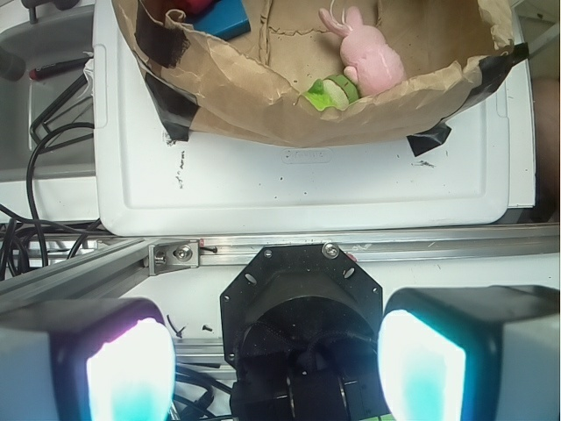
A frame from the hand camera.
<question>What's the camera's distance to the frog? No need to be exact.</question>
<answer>25 cm</answer>
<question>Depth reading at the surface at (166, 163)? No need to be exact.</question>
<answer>28 cm</answer>
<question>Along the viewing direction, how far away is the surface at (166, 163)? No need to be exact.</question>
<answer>28 cm</answer>
